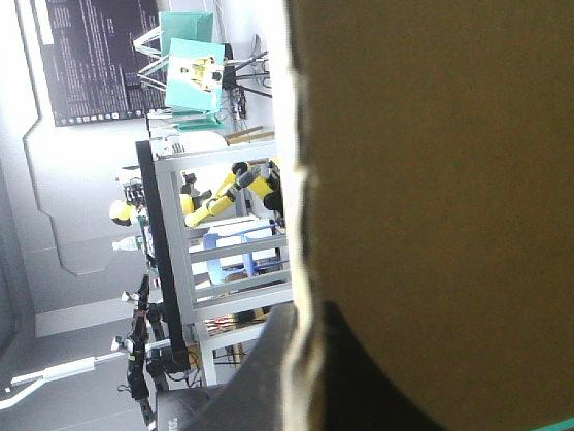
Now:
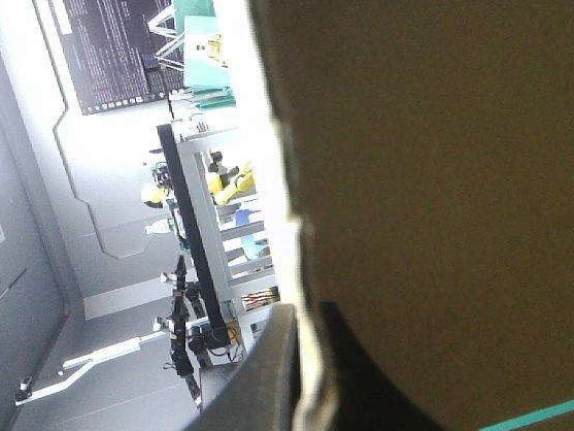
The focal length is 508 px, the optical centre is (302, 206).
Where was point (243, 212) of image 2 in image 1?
[212, 237]
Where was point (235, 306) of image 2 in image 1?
[198, 330]
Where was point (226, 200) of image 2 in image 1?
[195, 223]
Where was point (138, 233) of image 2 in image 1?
[102, 250]
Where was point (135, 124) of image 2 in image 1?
[109, 140]
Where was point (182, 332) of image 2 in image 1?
[141, 353]
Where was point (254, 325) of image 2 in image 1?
[215, 351]
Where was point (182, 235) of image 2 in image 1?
[151, 254]
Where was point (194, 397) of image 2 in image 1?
[147, 423]
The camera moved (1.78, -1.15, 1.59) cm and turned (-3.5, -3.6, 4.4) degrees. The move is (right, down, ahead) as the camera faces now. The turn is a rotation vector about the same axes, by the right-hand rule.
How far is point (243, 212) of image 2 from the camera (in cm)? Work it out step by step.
Match in image 1: (212, 237)
Lens distortion: small
Corrected for the turn = (212, 237) rotated by (3.5, 3.6, -4.4) degrees = (246, 211)
Parallax in x = 246 − 243 = 3 px, too small to triangulate
Depth ≈ 355.5 cm
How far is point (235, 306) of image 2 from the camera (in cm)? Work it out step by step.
Match in image 1: (198, 330)
Lens distortion: small
Corrected for the turn = (198, 330) rotated by (3.5, 3.6, -4.4) degrees = (240, 303)
Parallax in x = 240 − 235 = 5 px, too small to triangulate
Depth ≈ 186.9 cm
